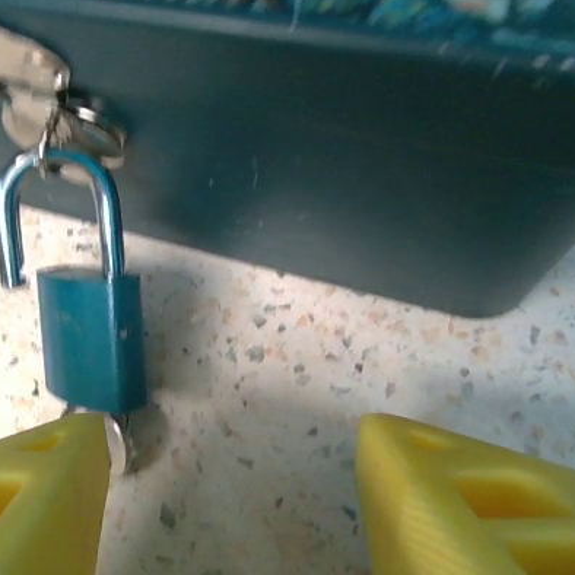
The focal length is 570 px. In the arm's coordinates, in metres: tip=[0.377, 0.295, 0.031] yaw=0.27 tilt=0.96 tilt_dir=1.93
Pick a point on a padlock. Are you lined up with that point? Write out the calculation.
Padlock: at (89, 308)
Going straight down, the gripper lands at: (242, 457)
Offset right in the picture ≈ -0.023 m
Offset up in the picture ≈ 0.022 m
Picture right, in the arm's axes = (cos(yaw), sin(yaw)) = (cos(0.27), sin(0.27)) = (0.964, 0.267)
Picture up, in the arm's axes = (-sin(yaw), cos(yaw)) = (-0.267, 0.964)
Move = offset right · picture right + offset up · picture up = -0.023 · (0.964, 0.267) + 0.022 · (-0.267, 0.964) = (-0.028, 0.015) m
New position = tip + move = (0.377, 0.295) + (-0.028, 0.015) = (0.349, 0.310) m
Distance to move = √((-0.028)² + 0.015²) = 0.032 m
Lined up (within 0.02 m)? 0.032 ≥ 0.02, so no
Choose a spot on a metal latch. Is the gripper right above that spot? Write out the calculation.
Metal latch: at (13, 70)
Going straight down, the gripper lands at: (242, 457)
Offset right in the picture ≈ -0.025 m
Offset up in the picture ≈ 0.044 m
Picture right, in the arm's axes = (cos(yaw), sin(yaw)) = (cos(0.27), sin(0.27)) = (0.964, 0.267)
Picture up, in the arm's axes = (-sin(yaw), cos(yaw)) = (-0.267, 0.964)
Move = offset right · picture right + offset up · picture up = -0.025 · (0.964, 0.267) + 0.044 · (-0.267, 0.964) = (-0.036, 0.036) m
New position = tip + move = (0.377, 0.295) + (-0.036, 0.036) = (0.341, 0.331) m
Distance to move = √((-0.036)² + 0.036²) = 0.051 m
Lined up (within 0.02 m)? 0.051 ≥ 0.02, so no
